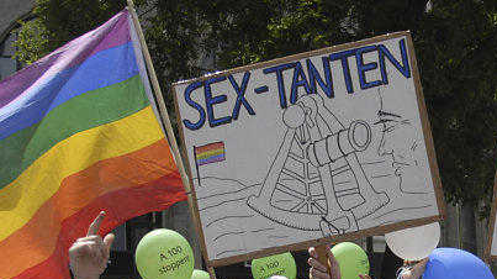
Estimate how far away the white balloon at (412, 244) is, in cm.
711.7
